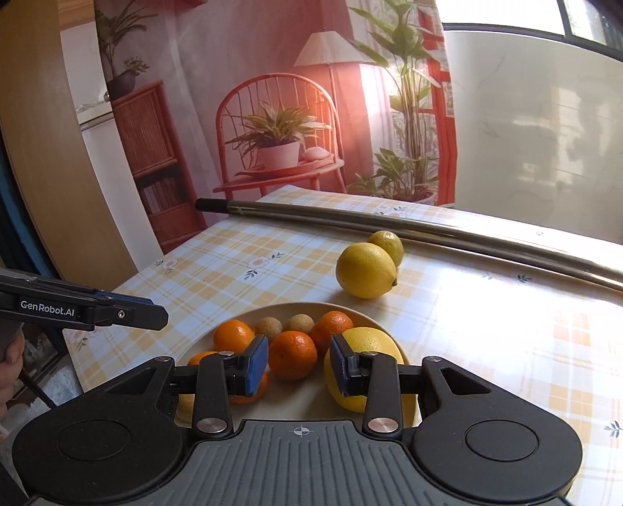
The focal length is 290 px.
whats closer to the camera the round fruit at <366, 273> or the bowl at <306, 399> the bowl
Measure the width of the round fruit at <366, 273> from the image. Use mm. 60 mm
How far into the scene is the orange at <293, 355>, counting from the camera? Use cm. 20.9 cm
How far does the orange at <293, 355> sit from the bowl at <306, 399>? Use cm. 3.7 cm
